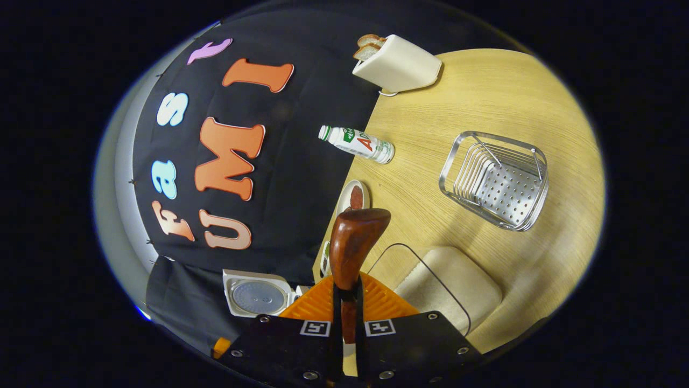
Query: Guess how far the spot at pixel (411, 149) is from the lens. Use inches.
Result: about 14.1in
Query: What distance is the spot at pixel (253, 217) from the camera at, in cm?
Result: about 76.4cm
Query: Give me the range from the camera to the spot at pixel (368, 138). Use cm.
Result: about 38.5cm
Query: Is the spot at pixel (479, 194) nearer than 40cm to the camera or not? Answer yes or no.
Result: yes
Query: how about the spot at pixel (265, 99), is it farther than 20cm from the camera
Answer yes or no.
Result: yes
